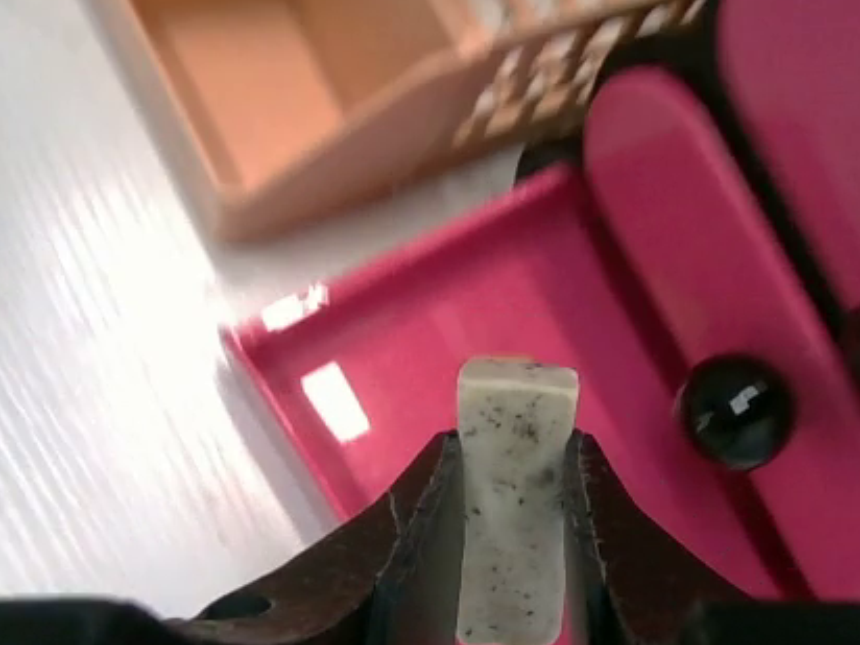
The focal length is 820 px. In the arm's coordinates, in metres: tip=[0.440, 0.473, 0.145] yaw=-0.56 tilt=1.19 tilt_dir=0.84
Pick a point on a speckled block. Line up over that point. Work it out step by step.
Speckled block: pixel (516, 541)
Where the gripper would land: (513, 448)
Offset right in the picture ≈ 0.000 m
Offset up in the picture ≈ -0.017 m
Picture right, in the arm's axes = (cos(yaw), sin(yaw)) = (cos(-0.56), sin(-0.56)) = (0.847, -0.531)
Picture up, in the arm's axes = (-sin(yaw), cos(yaw)) = (0.531, 0.847)
Move = offset right · picture right + offset up · picture up = 0.000 · (0.847, -0.531) + (-0.017) · (0.531, 0.847) = (-0.009, -0.014) m
New position = tip + move = (0.440, 0.473) + (-0.009, -0.014) = (0.431, 0.459) m
Length of the move = √((-0.009)² + (-0.014)²) = 0.017 m
Lined up before the move (within 0.02 m)? 0.017 < 0.02, so yes
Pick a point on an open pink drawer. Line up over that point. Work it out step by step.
Open pink drawer: pixel (412, 320)
Where the gripper would land: (513, 448)
Offset right in the picture ≈ 0.007 m (measured in the arm's xy plane; from this camera angle, the point appears left of the landing spot)
Offset up in the picture ≈ 0.059 m
Picture right, in the arm's axes = (cos(yaw), sin(yaw)) = (cos(-0.56), sin(-0.56)) = (0.847, -0.531)
Picture up, in the arm's axes = (-sin(yaw), cos(yaw)) = (0.531, 0.847)
Move = offset right · picture right + offset up · picture up = 0.007 · (0.847, -0.531) + 0.059 · (0.531, 0.847) = (0.037, 0.046) m
New position = tip + move = (0.440, 0.473) + (0.037, 0.046) = (0.477, 0.519) m
Length of the move = √(0.037² + 0.046²) = 0.059 m
Lined up before the move (within 0.02 m)? 0.059 ≥ 0.02, so no
